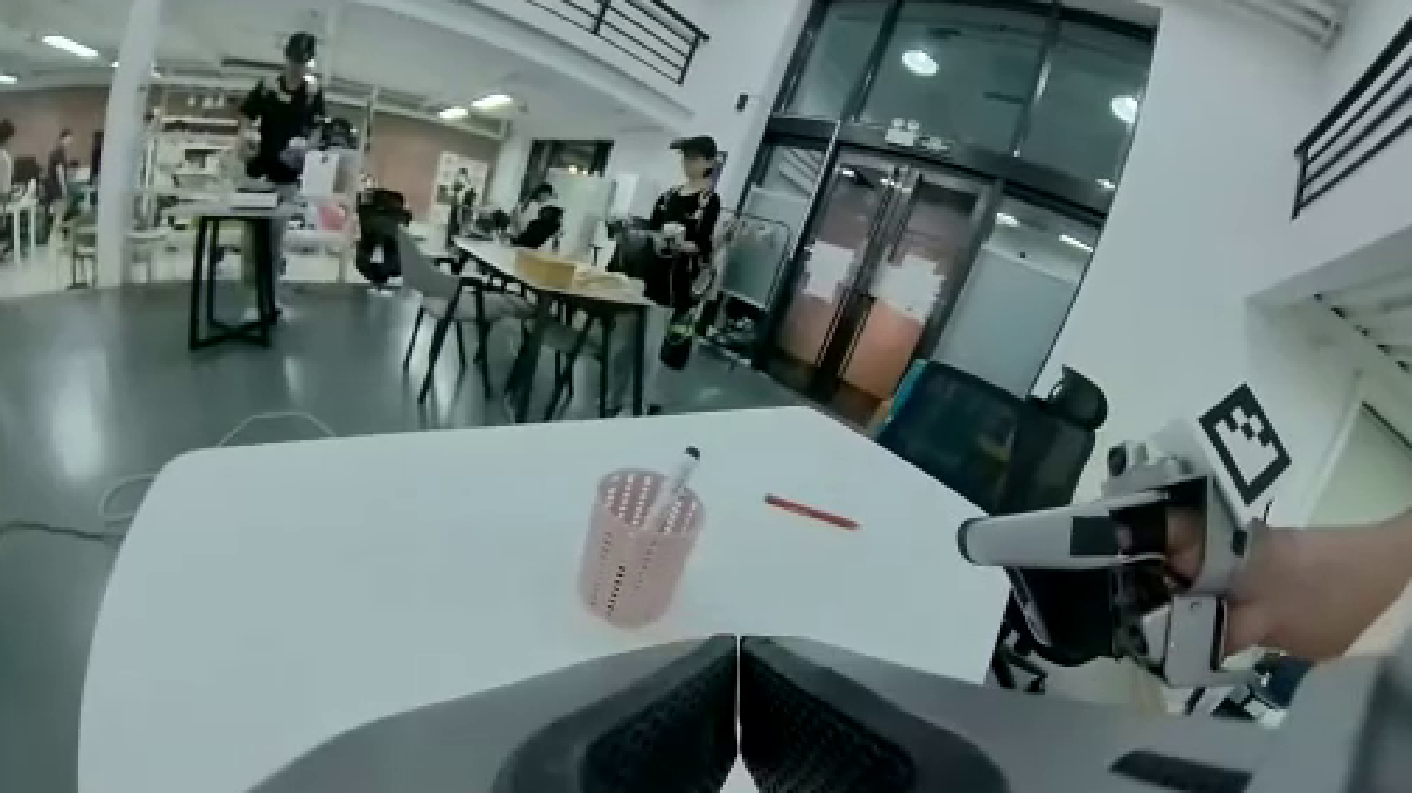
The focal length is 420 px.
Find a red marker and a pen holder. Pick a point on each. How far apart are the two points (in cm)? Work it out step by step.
Red marker: at (771, 500), depth ≈ 60.0 cm
Pen holder: at (634, 564), depth ≈ 30.6 cm
Gap in the image plane ≈ 12.8 cm
Depth gap = 60.0 - 30.6 = 29.4 cm
Straight-line distance = √(gap in the image plane² + depth gap²) = √(12.8² + 29.4²) = 32.1 cm
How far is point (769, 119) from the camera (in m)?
4.106
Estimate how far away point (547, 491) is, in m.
0.444
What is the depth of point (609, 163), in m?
4.986
